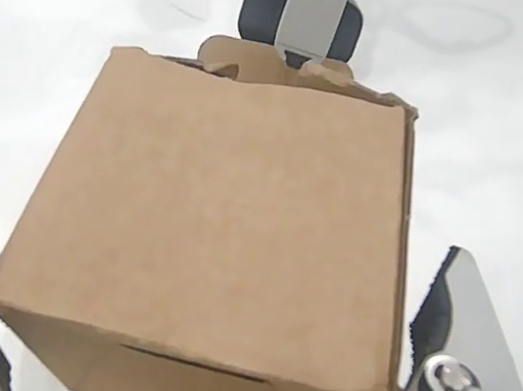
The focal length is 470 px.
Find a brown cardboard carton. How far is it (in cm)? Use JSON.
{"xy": [205, 253], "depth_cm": 9.6}
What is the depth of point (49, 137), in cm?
21.6
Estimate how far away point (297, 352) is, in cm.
8.6
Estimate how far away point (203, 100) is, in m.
0.12
